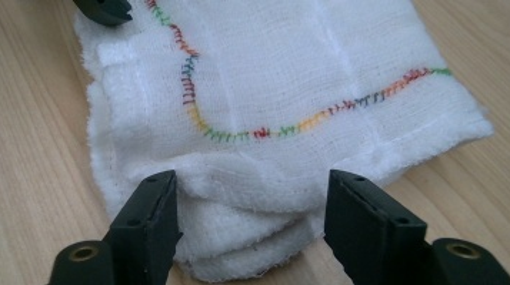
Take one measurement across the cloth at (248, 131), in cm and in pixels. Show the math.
Actual size ≈ 14.9 cm
Edges: (91, 150), (479, 105)
Apparent size = √((479 - 91)² + (150 - 105)²) = 391 px
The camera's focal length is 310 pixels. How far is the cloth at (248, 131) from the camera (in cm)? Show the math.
Depth = focal length × actual size / apparent size = 310 × 14.9 / 391 = 11.8 cm
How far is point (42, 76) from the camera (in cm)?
13.6
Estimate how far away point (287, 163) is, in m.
0.11
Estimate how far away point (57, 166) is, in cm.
12.1
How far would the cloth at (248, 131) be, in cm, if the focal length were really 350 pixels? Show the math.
Depth = focal length × actual size / apparent size = 350 × 14.9 / 391 = 13.3 cm
